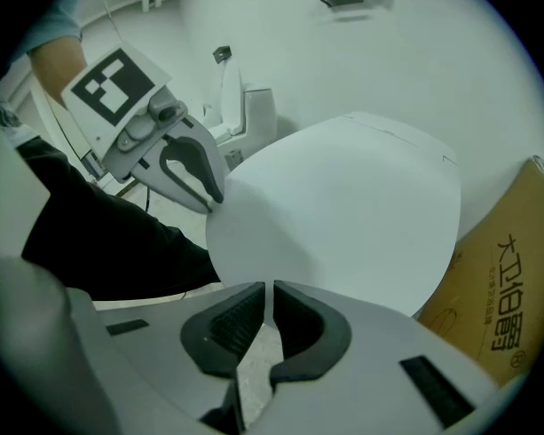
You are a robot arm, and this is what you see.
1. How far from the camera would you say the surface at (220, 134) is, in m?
0.635 meters
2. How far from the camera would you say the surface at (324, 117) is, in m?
0.619 meters
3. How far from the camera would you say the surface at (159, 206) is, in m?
1.051 meters
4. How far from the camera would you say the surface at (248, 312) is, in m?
0.079 meters
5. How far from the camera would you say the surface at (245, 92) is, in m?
0.523 meters
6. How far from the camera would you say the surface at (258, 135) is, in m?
0.697 meters
